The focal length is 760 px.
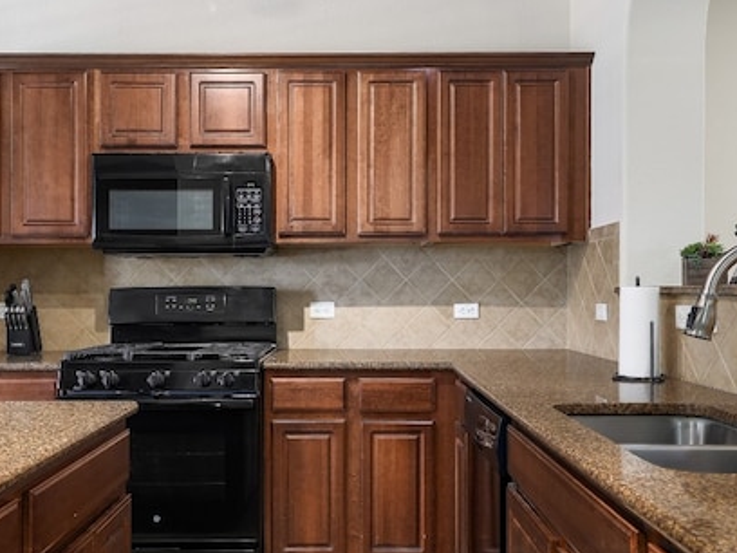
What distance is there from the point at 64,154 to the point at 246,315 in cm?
103

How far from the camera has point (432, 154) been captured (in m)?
3.28

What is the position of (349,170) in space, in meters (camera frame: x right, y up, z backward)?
(-0.08, 0.45, -3.31)

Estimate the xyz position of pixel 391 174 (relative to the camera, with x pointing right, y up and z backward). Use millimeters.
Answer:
(101, 439, -3291)

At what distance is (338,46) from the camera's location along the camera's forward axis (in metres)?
3.70

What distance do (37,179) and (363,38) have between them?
161cm

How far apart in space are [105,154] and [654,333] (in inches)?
92.0

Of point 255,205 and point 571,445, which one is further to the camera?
point 255,205

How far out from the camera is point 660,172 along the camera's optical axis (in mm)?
2786

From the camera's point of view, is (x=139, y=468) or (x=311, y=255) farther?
(x=311, y=255)

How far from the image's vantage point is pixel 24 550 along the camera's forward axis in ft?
4.22

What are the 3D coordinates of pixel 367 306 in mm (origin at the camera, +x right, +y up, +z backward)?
(-1, -145, -3647)

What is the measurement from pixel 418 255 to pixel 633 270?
114cm

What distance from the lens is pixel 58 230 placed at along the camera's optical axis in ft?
11.0

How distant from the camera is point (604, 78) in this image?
3.07 m

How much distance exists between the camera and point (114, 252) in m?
3.37

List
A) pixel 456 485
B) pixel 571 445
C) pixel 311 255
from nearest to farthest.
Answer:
pixel 571 445
pixel 456 485
pixel 311 255

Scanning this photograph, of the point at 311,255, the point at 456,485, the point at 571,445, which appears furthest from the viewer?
the point at 311,255

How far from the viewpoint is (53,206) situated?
3359 mm

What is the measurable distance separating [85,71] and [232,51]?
697 millimetres

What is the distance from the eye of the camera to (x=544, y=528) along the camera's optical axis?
5.00 feet

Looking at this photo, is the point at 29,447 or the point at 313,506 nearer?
the point at 29,447

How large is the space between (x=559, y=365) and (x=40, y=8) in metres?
2.95
